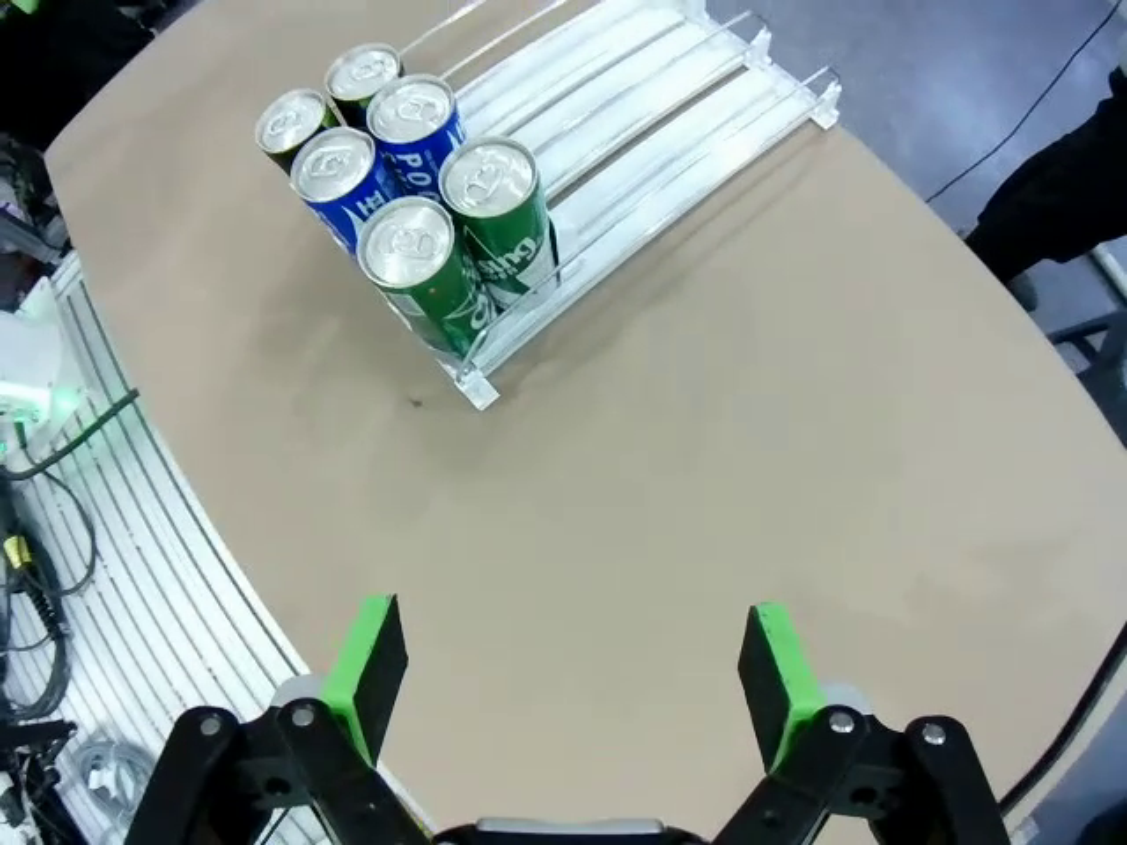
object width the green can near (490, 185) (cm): 4.5
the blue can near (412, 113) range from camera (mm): 322
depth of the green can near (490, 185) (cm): 30.9
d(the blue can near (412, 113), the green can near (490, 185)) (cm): 7.3
